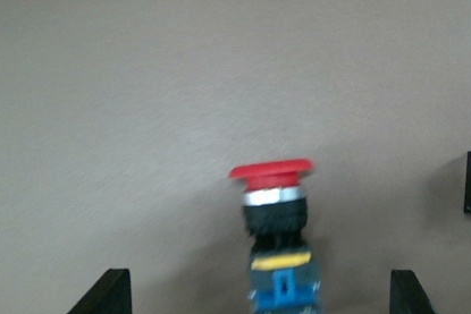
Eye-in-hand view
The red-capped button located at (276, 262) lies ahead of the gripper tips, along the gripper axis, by 19 mm.
